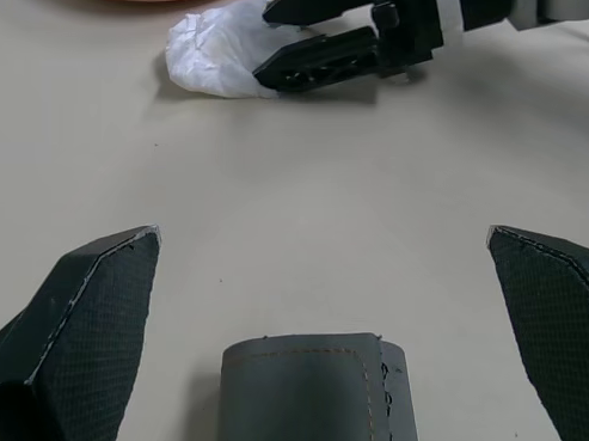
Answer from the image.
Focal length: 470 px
| pixel x=570, y=301 distance to camera | 0.075 meters |
| depth at pixel x=477, y=153 | 0.247 meters |
| closest between pixel x=491, y=18 and pixel x=329, y=398 | Pixel x=329, y=398 |
| viewer distance to pixel x=522, y=10 | 0.242 meters |
| camera-to-pixel x=196, y=394 distance | 0.175 meters |
| camera depth of pixel x=60, y=377 | 0.061 meters |
